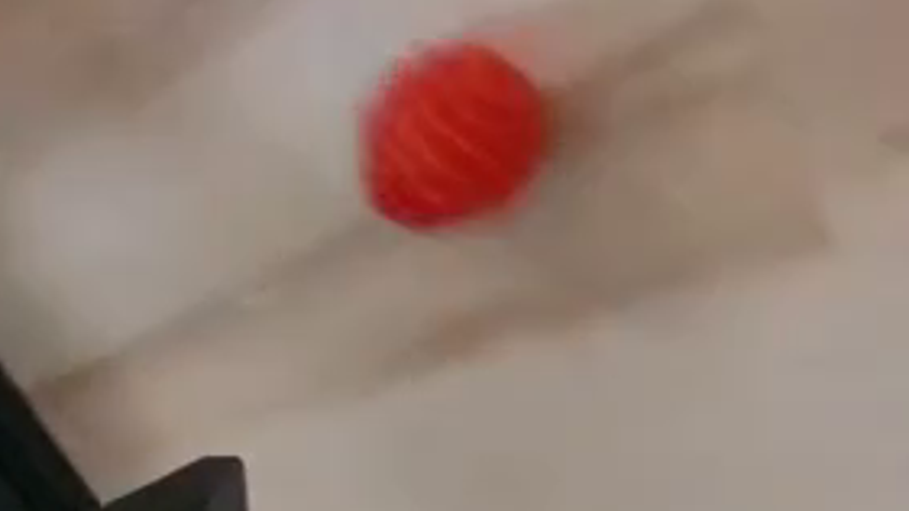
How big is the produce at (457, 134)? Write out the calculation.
Physical size ≈ 2.9 cm
Endpoints: (360, 134), (548, 134)
Size in pixels = 548 − 360 = 188 px
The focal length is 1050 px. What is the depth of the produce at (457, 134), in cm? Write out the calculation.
Distance = focal length × physical size ÷ size in pixels = 1050 × 2.9 ÷ 188 = 16.2 cm
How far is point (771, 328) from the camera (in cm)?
16.6
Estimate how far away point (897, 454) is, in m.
0.172
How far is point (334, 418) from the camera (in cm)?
20.2
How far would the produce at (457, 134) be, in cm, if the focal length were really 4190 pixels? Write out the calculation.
Distance = focal length × physical size ÷ size in pixels = 4190 × 2.9 ÷ 188 = 64.6 cm
